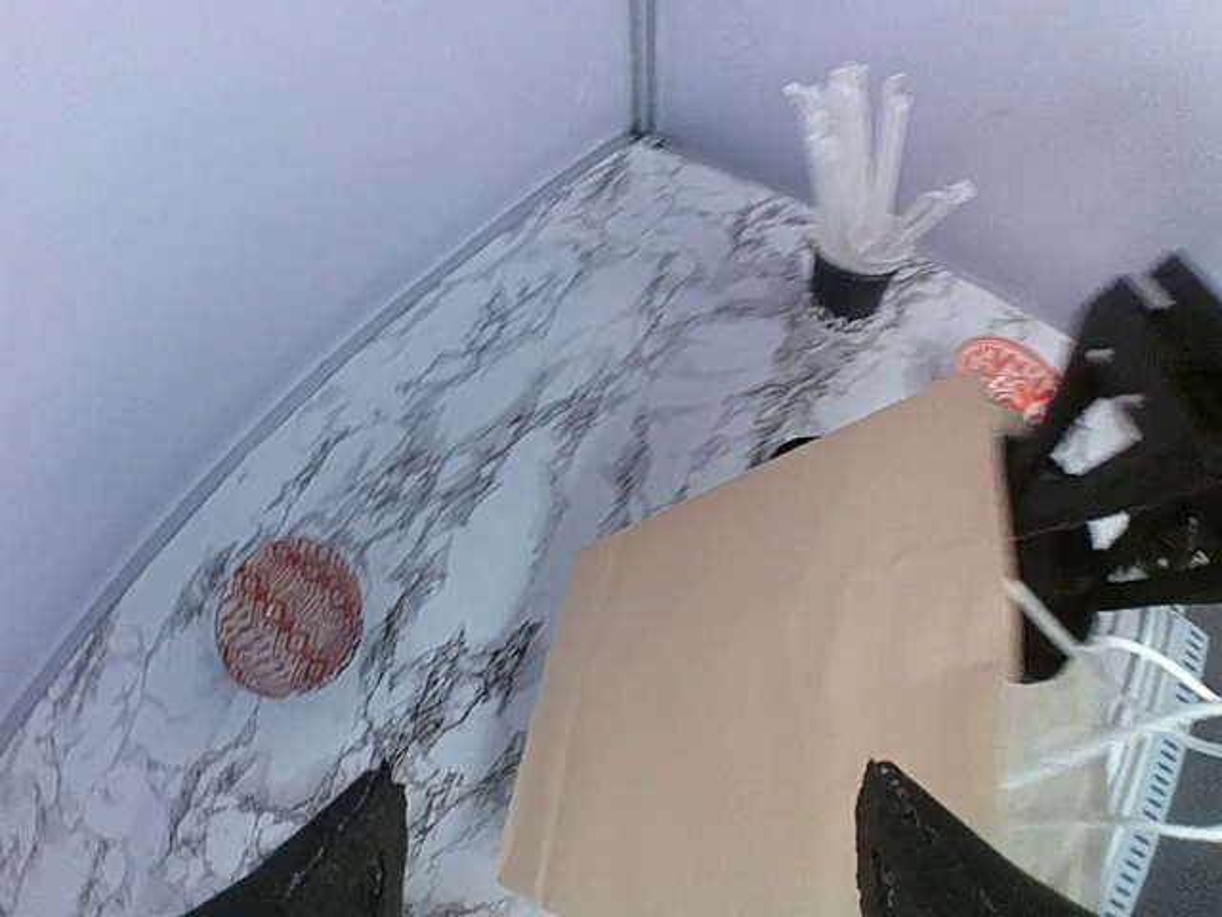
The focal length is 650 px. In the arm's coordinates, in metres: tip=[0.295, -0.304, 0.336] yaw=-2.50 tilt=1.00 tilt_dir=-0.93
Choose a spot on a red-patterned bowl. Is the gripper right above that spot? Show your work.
Red-patterned bowl: pixel (291, 606)
Going straight down, the gripper lands at: (634, 832)
Offset right in the image ~ -0.257 m
Offset up in the image ~ 0.149 m
Image right, in the arm's axes = (cos(yaw), sin(yaw)) = (cos(-2.50), sin(-2.50)) = (-0.801, -0.598)
Image up, in the arm's axes = (-sin(yaw), cos(yaw)) = (0.598, -0.801)
Move = offset right * image right + offset up * image up = -0.257 * (-0.801, -0.598) + 0.149 * (0.598, -0.801) = (0.295, 0.034) m
New position = tip + move = (0.295, -0.304) + (0.295, 0.034) = (0.590, -0.270) m
Length of the move = sqrt(0.295**2 + 0.034**2) = 0.297 m
Lined up (within 0.02 m)? 0.297 >= 0.02, so no
